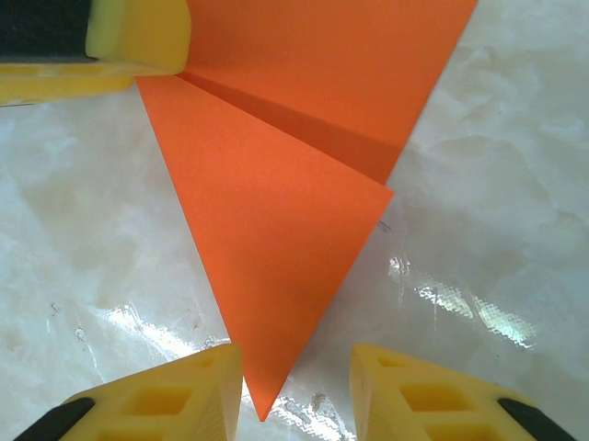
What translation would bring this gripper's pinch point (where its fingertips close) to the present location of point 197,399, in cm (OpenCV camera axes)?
(-1.8, -0.4, -3.0)

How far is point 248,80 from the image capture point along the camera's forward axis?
0.14 metres

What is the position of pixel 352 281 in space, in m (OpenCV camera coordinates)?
(0.021, 0.021, 0.133)

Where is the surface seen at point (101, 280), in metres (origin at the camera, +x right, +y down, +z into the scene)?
(-0.078, 0.023, 0.146)

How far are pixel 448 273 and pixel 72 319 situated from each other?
0.487 feet

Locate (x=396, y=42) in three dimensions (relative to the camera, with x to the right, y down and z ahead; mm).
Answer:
(38, -68, 135)

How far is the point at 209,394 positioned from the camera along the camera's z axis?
0.213 ft

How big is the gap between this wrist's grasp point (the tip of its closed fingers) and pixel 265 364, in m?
0.04

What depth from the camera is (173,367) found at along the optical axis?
0.08 metres

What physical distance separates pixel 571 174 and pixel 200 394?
138 mm

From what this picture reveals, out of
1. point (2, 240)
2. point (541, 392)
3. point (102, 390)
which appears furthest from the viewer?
point (2, 240)

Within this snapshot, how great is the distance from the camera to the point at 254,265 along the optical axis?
12.3 centimetres

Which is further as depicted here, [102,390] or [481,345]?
[481,345]

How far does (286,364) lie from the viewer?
0.419ft

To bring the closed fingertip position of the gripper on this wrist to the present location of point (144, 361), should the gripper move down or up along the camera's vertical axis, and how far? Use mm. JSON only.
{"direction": "down", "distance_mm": 19}

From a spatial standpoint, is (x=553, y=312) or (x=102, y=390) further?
(x=553, y=312)

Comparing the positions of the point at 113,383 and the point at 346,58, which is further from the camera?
the point at 346,58

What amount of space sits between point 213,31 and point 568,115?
0.438 ft

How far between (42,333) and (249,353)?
0.09 metres

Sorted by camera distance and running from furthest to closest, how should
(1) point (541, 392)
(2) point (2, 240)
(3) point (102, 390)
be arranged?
(2) point (2, 240) > (1) point (541, 392) > (3) point (102, 390)

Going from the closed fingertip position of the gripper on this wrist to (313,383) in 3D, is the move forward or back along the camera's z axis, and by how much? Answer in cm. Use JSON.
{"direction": "forward", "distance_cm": 3.9}

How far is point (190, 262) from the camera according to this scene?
0.463 feet

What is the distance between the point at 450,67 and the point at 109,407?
14.5cm

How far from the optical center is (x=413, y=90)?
5.26 inches

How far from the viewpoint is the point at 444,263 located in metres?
0.13

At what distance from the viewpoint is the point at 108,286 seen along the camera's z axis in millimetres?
145

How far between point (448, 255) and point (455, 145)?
40mm
